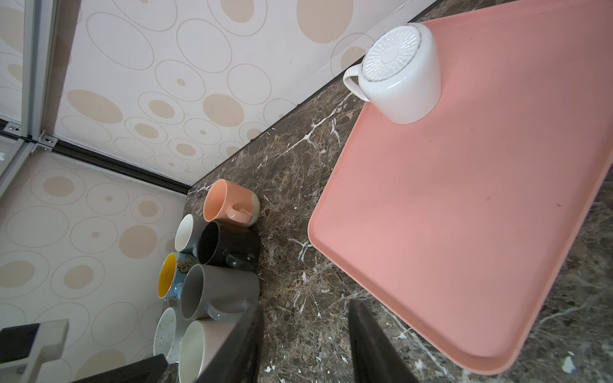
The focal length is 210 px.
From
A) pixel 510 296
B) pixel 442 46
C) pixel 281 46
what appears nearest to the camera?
pixel 510 296

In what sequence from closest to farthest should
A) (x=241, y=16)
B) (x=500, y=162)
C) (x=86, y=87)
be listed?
(x=500, y=162) → (x=241, y=16) → (x=86, y=87)

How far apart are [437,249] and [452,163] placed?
0.323 feet

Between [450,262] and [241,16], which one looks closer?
[450,262]

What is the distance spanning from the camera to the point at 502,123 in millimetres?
240

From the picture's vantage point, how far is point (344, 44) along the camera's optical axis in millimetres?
444

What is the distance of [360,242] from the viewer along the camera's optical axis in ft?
1.01

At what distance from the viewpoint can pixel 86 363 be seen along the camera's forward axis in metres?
0.56

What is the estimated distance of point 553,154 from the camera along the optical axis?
0.676ft

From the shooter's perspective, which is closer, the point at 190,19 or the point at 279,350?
the point at 279,350

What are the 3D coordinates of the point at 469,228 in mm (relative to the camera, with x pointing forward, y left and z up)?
(231, -176, -39)

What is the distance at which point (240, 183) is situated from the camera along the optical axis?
1.934 feet

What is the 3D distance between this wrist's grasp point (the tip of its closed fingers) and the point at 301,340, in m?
0.28

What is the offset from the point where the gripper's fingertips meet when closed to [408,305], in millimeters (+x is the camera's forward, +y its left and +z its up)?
(151, -118, -74)

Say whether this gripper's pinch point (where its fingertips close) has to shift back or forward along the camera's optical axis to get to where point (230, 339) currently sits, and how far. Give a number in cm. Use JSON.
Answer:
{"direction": "back", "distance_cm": 2.4}

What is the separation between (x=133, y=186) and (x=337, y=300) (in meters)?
0.82

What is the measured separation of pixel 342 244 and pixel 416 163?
0.490 feet

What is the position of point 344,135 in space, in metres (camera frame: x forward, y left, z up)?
(0.397, -0.071, 0.094)

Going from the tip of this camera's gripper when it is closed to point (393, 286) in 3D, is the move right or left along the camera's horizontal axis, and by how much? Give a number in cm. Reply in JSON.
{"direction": "right", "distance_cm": 10.8}

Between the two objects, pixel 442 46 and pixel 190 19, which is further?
pixel 190 19

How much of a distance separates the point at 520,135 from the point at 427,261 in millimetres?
159

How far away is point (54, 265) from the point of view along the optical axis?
568mm

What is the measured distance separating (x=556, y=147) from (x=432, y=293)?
0.18 meters

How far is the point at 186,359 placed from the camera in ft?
1.08

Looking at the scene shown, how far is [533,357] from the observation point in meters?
0.18

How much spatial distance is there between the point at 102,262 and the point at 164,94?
511 millimetres

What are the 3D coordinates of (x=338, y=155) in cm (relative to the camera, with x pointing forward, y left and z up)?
(39.0, -6.0, 5.9)
